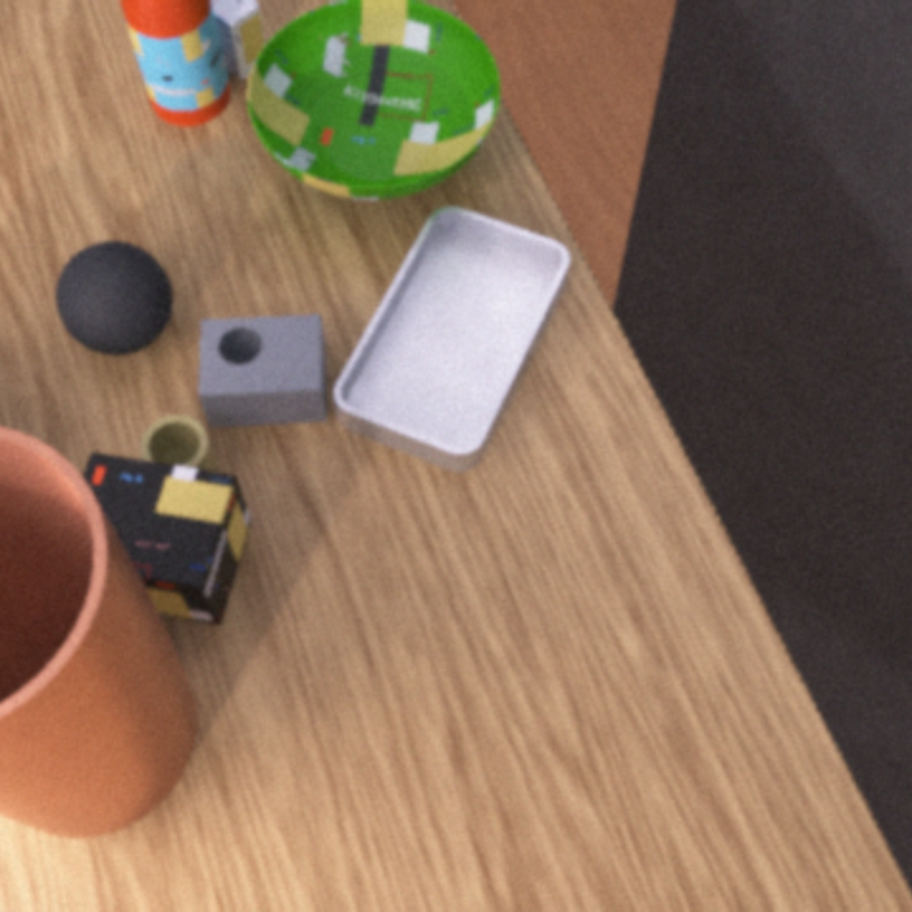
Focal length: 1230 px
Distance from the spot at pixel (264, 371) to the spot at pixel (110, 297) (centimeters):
10 cm
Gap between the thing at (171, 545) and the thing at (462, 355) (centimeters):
8 cm
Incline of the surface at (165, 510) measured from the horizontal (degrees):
0 degrees
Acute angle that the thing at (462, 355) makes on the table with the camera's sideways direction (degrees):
66 degrees
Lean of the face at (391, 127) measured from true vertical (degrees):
90 degrees
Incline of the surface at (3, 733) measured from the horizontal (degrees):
90 degrees
